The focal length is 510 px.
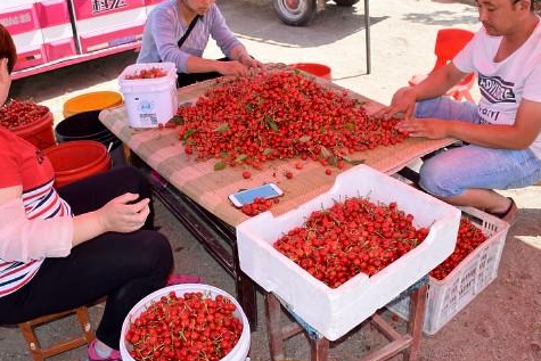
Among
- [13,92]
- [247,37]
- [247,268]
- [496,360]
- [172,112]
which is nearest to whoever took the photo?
[247,268]

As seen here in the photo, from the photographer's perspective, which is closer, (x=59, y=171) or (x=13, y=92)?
(x=59, y=171)

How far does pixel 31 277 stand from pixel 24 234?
41 centimetres

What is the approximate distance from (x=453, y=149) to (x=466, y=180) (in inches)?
9.4

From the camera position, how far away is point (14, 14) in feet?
19.6

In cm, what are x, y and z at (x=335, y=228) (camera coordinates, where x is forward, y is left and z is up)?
(232, -29, -22)

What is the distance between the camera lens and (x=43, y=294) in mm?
2385

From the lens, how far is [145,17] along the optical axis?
7291mm

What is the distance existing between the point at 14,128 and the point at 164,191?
1309mm

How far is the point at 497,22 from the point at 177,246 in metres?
2.78

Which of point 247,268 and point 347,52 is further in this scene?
point 347,52

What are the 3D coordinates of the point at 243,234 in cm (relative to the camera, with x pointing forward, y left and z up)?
(219, 12, -23)

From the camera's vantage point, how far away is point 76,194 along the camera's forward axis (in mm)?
3023

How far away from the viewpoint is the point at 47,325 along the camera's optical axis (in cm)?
340

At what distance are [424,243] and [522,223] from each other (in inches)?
96.0

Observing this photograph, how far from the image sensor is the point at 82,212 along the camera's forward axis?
2975 mm

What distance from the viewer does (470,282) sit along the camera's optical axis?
3273mm

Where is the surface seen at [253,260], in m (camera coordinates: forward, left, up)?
(2.18, 0.07, -0.34)

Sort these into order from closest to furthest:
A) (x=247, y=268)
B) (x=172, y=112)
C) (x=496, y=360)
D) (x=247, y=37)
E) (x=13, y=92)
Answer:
(x=247, y=268)
(x=496, y=360)
(x=172, y=112)
(x=13, y=92)
(x=247, y=37)

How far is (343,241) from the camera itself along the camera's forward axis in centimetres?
224

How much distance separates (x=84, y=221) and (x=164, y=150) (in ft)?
3.81

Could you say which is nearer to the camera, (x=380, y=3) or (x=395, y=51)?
(x=395, y=51)

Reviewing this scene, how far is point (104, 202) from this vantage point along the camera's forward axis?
305cm
